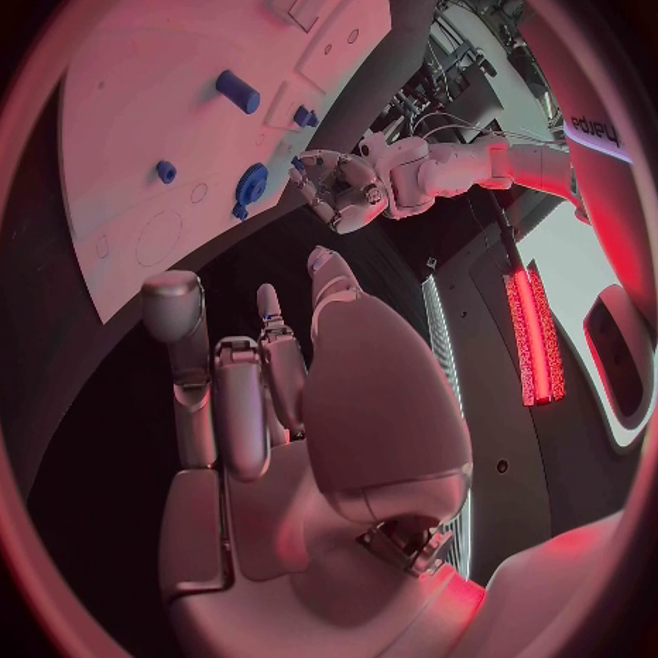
Q1. Depth reading at the surface at (259, 185)? Report lengths in millimetres.
A1. I'd estimate 252 mm.

Q2. Estimate the camera's range to the surface at (219, 212). Report lengths in millimetres.
A2. It's roughly 237 mm from the lens.

Q3. What distance separates the surface at (259, 225) from the camera? Report lengths in millimetres.
A3. Approximately 432 mm.

